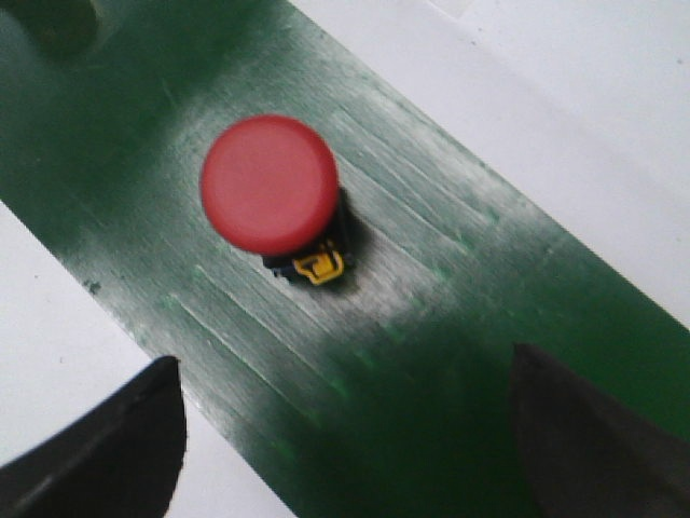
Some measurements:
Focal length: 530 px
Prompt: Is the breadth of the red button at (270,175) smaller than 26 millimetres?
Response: No.

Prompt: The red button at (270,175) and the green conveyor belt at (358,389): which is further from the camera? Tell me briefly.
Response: That's the green conveyor belt.

